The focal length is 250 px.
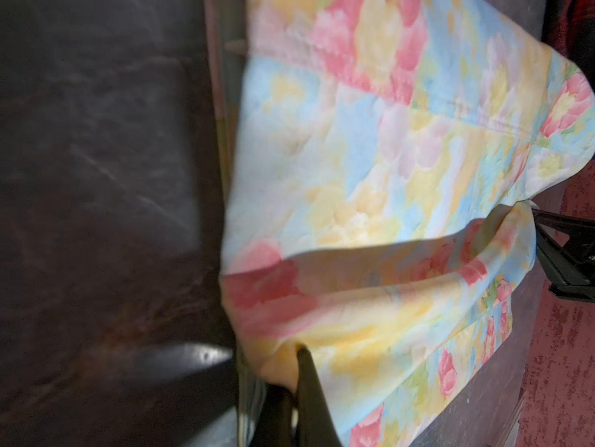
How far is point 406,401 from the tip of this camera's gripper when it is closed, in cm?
10.2

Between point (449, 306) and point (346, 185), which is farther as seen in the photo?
point (449, 306)

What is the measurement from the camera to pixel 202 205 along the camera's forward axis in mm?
72

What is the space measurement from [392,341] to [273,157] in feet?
0.320

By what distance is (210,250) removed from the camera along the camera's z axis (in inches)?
2.98

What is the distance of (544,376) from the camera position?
1.891 feet

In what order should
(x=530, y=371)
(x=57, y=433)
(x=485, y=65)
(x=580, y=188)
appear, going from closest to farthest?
1. (x=57, y=433)
2. (x=485, y=65)
3. (x=580, y=188)
4. (x=530, y=371)

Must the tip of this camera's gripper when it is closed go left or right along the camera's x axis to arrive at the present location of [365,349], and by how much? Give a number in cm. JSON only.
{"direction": "right", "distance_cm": 3.1}

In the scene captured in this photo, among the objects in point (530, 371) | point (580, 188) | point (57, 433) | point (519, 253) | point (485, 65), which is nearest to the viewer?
point (57, 433)

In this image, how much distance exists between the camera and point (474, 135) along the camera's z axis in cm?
13.1

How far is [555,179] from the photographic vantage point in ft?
0.882

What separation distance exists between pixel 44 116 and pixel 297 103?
5.5 cm

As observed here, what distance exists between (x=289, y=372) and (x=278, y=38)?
8.9 centimetres

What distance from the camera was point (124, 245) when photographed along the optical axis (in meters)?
0.062

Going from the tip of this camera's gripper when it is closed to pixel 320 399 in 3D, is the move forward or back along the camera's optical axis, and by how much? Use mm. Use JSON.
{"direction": "back", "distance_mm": 24}

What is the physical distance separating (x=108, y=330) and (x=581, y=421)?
0.868 metres

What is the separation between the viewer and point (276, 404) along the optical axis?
0.225ft

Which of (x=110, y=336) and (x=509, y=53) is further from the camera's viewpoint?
(x=509, y=53)

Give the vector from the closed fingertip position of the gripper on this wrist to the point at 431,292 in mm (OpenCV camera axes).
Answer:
(67, -19, 29)

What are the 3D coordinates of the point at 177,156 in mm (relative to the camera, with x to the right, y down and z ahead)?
(-32, -17, 66)

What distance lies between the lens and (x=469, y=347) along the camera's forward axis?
0.211m

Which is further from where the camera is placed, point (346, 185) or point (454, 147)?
point (454, 147)

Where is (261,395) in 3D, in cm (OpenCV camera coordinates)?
(-1.2, 5.4, 8.5)

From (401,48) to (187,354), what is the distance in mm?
115

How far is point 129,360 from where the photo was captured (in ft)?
0.219

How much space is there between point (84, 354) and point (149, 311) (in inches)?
0.62

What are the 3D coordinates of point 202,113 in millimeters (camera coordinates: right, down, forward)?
(-25, -28, 67)
